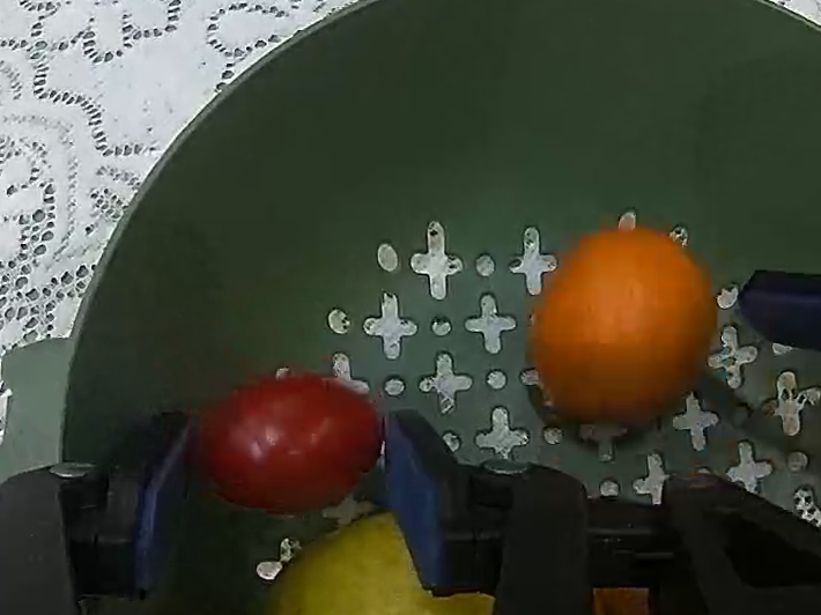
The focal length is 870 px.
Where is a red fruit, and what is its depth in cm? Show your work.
Position in the image: (287, 439)
Opposite edges: (290, 373), (290, 515)
Size in pixels = 515 − 373 = 142 px
Actual size ≈ 2.5 cm
Depth = focal length × actual size ÷ size in pixels = 870 × 2.5 ÷ 142 = 15.3 cm
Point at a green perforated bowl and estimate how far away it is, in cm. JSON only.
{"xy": [516, 80], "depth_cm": 19.4}
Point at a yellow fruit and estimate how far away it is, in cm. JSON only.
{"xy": [359, 599], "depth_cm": 13.8}
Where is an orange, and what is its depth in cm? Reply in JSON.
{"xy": [626, 324], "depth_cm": 17.3}
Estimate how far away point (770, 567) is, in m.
0.079
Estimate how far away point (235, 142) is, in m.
0.168
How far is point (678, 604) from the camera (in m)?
0.080
